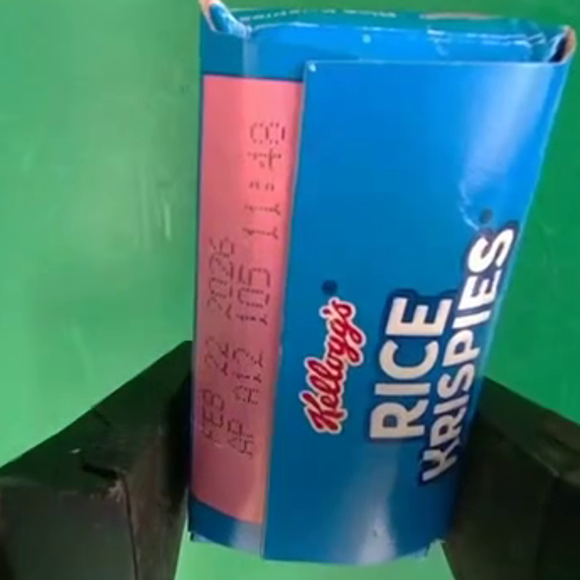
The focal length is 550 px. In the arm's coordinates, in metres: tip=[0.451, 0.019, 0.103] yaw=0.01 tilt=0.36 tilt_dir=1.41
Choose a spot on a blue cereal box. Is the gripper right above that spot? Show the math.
Blue cereal box: at (375, 280)
Going straight down, the gripper lands at: (316, 371)
Error right in the image ~ -0.001 m
Error up in the image ~ 0.019 m
Image right, in the arm's axes = (cos(yaw), sin(yaw)) = (cos(0.01), sin(0.01)) = (1.000, 0.010)
Image up, in the arm's axes = (-sin(yaw), cos(yaw)) = (-0.010, 1.000)
Move = error right * image right + error up * image up = -0.001 * (1.000, 0.010) + 0.019 * (-0.010, 1.000) = (-0.001, 0.019) m
Target = tip + move = (0.451, 0.019) + (-0.001, 0.019) = (0.450, 0.038) m
Distance to move = sqrt((-0.001)**2 + 0.019**2) = 0.019 m
Lined up (within 0.02 m)? 0.019 < 0.02, so yes
